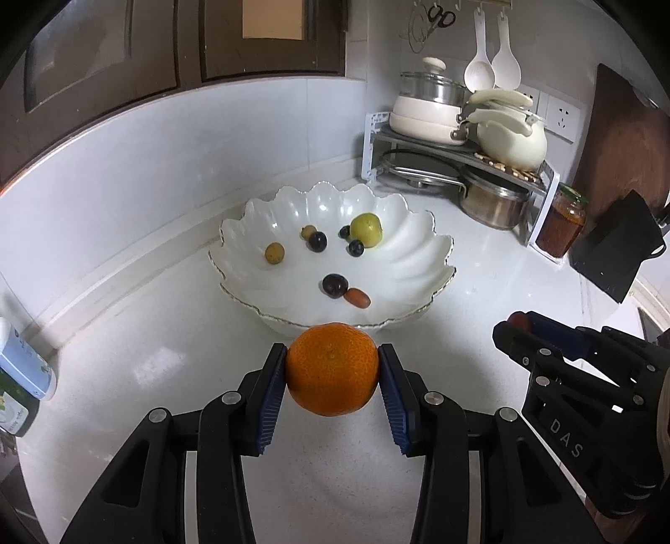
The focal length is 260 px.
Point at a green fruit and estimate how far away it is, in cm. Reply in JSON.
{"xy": [366, 227], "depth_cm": 34.0}
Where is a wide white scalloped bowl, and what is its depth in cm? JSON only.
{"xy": [403, 273], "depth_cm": 32.4}
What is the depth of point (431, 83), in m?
0.354
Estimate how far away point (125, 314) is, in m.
0.275
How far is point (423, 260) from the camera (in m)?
0.313
